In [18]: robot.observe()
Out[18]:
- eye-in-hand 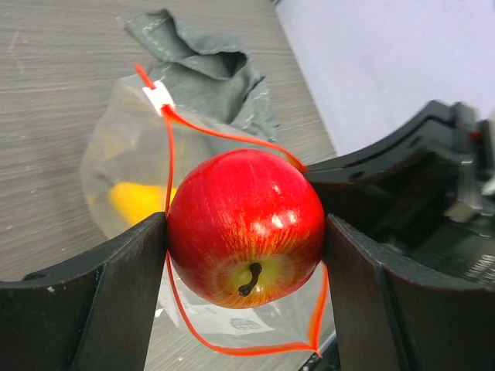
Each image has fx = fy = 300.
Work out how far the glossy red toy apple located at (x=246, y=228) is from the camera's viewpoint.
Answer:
11.5 centimetres.
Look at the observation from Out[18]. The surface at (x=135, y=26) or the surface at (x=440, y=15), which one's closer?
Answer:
The surface at (x=135, y=26).
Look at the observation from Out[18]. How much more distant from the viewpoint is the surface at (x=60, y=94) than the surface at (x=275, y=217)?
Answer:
25.1 centimetres.
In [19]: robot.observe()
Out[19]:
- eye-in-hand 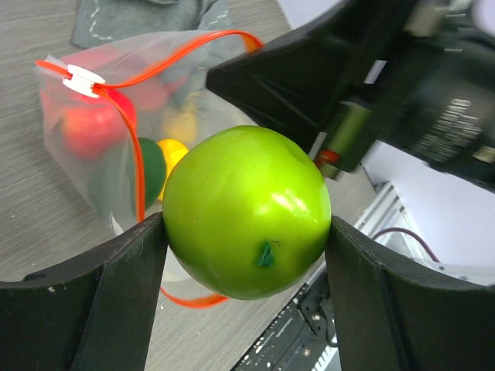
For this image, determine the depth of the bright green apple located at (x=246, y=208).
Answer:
11.2 centimetres.
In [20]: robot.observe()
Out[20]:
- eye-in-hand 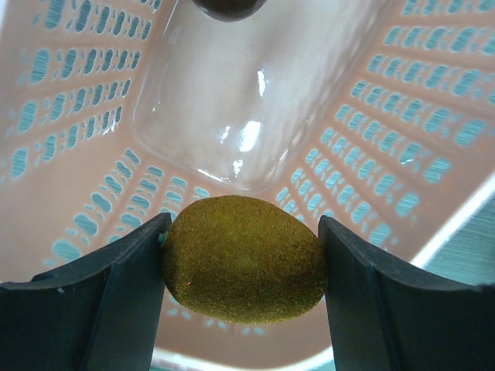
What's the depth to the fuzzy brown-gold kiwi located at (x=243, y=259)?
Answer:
10.8 centimetres.
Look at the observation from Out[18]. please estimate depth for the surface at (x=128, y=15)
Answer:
46.3 centimetres.
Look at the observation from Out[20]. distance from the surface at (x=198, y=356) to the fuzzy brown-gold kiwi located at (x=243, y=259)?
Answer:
7.4 centimetres.
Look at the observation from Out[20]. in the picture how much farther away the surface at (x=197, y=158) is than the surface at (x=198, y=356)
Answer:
14.4 centimetres.
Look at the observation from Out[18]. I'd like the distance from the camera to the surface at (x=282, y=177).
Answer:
12.9 centimetres.
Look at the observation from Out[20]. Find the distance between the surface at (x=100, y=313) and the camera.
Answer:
7.5 centimetres.
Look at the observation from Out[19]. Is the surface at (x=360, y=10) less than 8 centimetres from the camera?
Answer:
No.
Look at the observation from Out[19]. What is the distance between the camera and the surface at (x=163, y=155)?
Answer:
32.1 centimetres.
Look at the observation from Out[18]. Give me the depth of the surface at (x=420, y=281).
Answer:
6.9 centimetres.
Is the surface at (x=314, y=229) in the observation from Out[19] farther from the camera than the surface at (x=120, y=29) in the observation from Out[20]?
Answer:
No.
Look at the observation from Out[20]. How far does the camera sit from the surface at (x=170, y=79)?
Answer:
25.9 centimetres.
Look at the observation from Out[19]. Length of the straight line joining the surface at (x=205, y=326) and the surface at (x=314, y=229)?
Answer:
33.2 centimetres.
